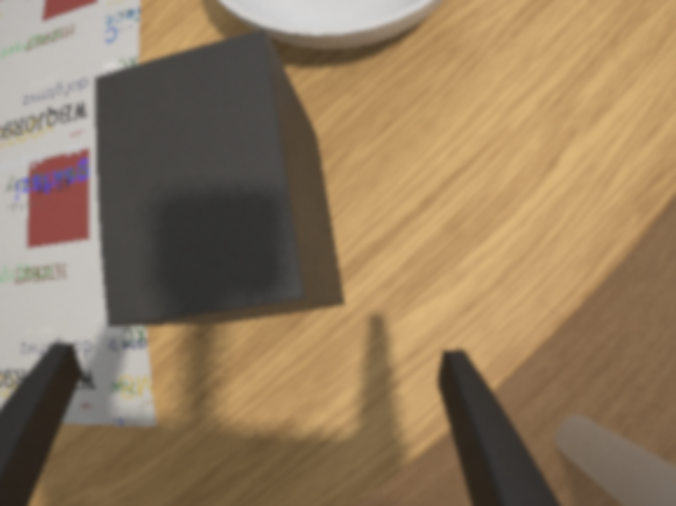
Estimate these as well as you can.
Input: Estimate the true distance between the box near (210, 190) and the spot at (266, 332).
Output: Approx. 10.8 centimetres
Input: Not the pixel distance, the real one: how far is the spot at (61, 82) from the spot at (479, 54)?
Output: Approx. 23.2 centimetres
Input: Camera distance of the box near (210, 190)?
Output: Approx. 14.1 centimetres
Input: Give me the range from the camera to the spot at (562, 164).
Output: Approx. 22.7 centimetres
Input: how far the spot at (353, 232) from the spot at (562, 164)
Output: Approx. 10.2 centimetres
